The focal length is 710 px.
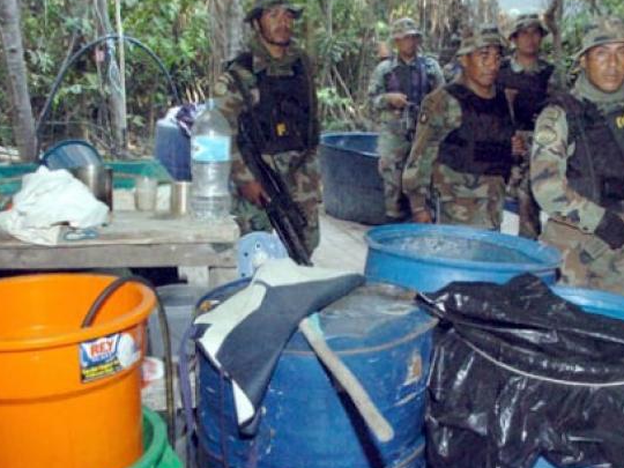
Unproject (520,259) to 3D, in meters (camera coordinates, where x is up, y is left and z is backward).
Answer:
(-0.10, -0.82, -2.74)

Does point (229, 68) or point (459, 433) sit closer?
point (459, 433)

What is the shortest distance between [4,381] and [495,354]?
129cm

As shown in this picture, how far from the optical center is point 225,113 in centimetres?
415

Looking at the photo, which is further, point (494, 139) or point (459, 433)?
point (494, 139)

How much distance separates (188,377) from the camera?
2.13 metres

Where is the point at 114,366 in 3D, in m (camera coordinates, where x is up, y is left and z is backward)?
(-0.31, 0.47, -1.71)

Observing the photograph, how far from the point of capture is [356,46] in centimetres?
1012

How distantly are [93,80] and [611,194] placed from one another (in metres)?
7.42

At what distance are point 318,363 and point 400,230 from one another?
1.15 m

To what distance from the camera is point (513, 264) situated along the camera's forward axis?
2.49 metres

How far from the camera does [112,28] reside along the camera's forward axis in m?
9.12

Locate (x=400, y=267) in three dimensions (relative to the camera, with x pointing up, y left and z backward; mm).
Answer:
(-117, -309, -2463)

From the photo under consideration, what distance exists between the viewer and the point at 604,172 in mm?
3231

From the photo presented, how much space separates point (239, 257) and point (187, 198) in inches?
12.7

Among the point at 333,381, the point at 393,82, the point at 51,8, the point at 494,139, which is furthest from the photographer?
the point at 51,8

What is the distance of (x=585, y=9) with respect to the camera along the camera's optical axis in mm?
9458

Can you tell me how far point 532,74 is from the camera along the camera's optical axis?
5.13 m

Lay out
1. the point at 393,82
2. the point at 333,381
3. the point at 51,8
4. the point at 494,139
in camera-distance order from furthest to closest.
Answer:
the point at 51,8, the point at 393,82, the point at 494,139, the point at 333,381

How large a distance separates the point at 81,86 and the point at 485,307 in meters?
8.06

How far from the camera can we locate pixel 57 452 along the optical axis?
168cm

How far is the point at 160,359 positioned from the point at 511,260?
1374 millimetres

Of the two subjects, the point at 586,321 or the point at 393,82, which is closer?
the point at 586,321
